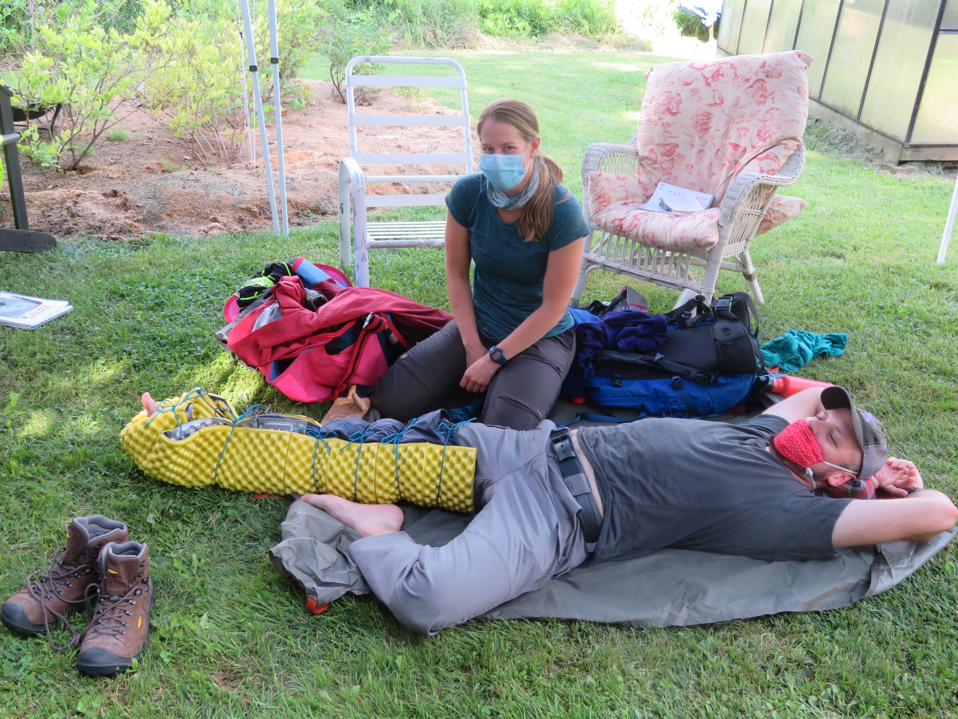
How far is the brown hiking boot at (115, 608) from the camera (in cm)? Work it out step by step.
Endpoints: (133, 541), (106, 675)
Actual size ≈ 35.4 cm
Size in the image = √((133 − 106)² + (675 − 541)²) = 137 px
Focal length ≈ 700 px
Depth = focal length × actual size / size in the image = 700 × 35.4 / 137 = 180.9 cm
